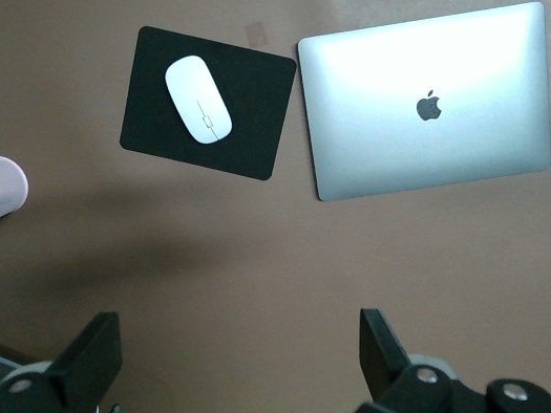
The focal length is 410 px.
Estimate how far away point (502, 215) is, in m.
0.537
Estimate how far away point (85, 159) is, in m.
0.545
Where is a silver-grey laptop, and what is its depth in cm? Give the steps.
Position in the image: (436, 101)
Endpoints: (309, 119), (547, 84)
Size in pixels = √((547 - 309)² + (119 - 84)²) = 241 px
Real size ≈ 29.9 cm
Distance from the camera = focal length × real size / size in pixels = 410 × 29.9 / 241 = 50.9 cm
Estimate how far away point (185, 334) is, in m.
0.582
